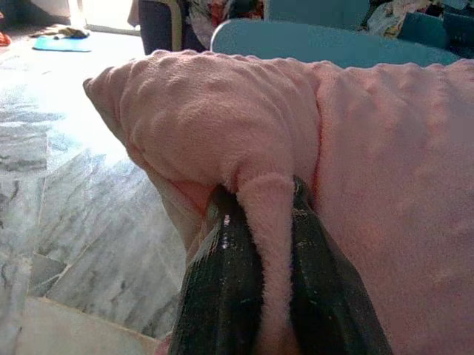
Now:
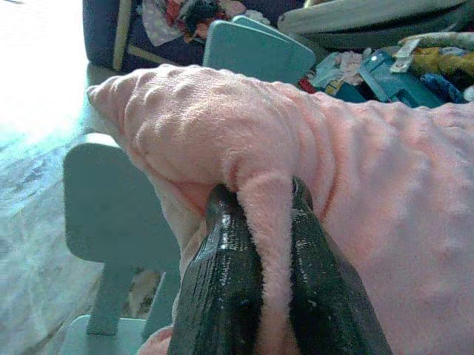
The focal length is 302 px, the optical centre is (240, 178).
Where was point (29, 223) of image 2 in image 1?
[143, 204]
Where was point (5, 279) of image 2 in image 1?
[138, 248]
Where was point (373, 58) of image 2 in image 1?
out of view
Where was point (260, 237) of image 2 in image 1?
moved
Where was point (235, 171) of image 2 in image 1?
moved
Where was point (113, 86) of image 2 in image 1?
moved
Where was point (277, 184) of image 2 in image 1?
moved
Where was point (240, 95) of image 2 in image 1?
moved
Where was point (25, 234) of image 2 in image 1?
[143, 213]
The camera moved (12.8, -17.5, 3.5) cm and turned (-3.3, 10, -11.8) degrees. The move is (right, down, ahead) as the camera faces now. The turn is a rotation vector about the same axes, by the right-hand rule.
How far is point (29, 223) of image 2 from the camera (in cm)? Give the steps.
Match in image 1: (143, 204)
Lens distortion: small
With the camera's turn undone = (143, 204) rotated by (3.3, -10, 11.8) degrees = (79, 160)
Parallax in y = 160 − 223 = -63 px
Pixels from centre = 160 − 178 = -18 px
Depth = (focal length × move down − pixels from centre × move ahead) ÷ parallax = (302 × (-17.5) − (-18) × 3.5) ÷ (-63) = (-5285 − (-63)) ÷ (-63) = -5222 ÷ (-63) = 82.9 cm
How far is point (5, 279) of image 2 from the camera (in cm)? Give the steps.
Match in image 1: (138, 248)
Lens distortion: small
With the camera's turn undone = (138, 248) rotated by (3.3, -10, 11.8) degrees = (65, 205)
Parallax in y = 205 − 279 = -74 px
Pixels from centre = 205 − 178 = 27 px
Depth = (focal length × move down − pixels from centre × move ahead) ÷ parallax = (302 × (-17.5) − 27 × 3.5) ÷ (-74) = (-5285 − 94.5) ÷ (-74) = -5379.5 ÷ (-74) = 72.7 cm
